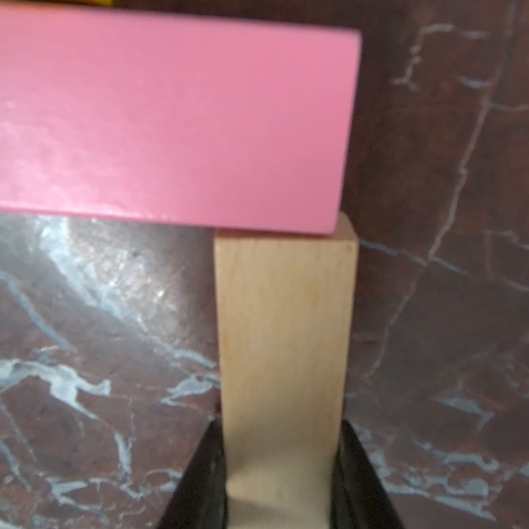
Q: Vertically, in the tool's frame, how far is it from the tool tip's line to the pink block (centimetres)? Reply in plain English.
A: Roughly 7.6 centimetres up.
Q: Which direction, left or right, aligns the end effector with the pink block? Reply in plain English.
A: That's left.
Q: Estimate the camera's range to the pink block. [centimetres] Reply in plain English.
A: Depth: 5.5 centimetres.
